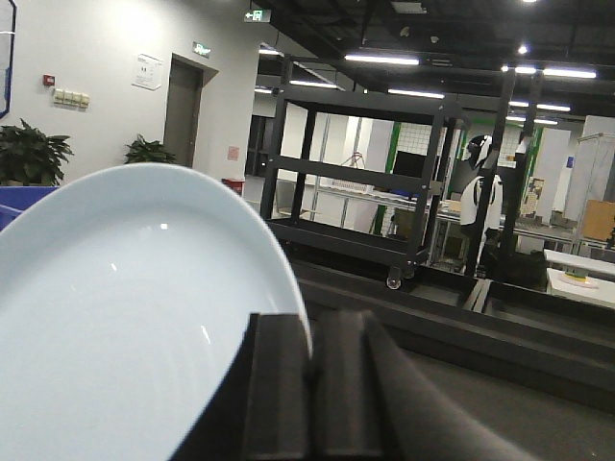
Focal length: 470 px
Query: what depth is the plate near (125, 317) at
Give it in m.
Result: 0.18 meters
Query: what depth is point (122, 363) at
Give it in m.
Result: 0.18 meters
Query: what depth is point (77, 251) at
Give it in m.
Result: 0.20 meters
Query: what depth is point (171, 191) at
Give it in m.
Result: 0.19 meters
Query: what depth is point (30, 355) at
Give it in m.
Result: 0.18 meters
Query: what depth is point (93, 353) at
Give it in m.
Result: 0.18 meters
